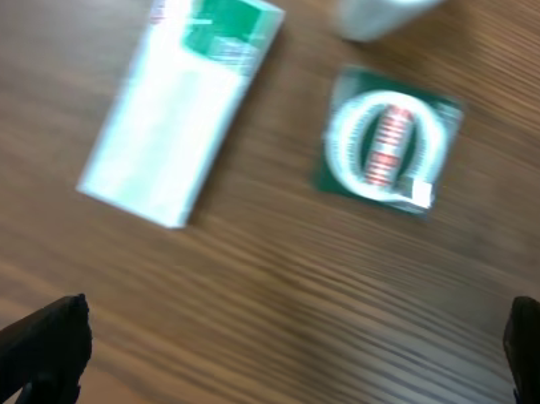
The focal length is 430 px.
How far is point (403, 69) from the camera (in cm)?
24.1
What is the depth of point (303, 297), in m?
0.255
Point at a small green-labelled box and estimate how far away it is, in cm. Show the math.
Position in the image: (393, 129)
Edge pixels: (366, 200), (404, 84)
Span in the image = sqrt((404 - 366)**2 + (200 - 84)**2) = 122 px
Physical span ~ 6.2 cm
Distance = focal length * physical span / span in the image = 430 * 6.2 / 122 = 21.9 cm
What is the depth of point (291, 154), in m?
0.243
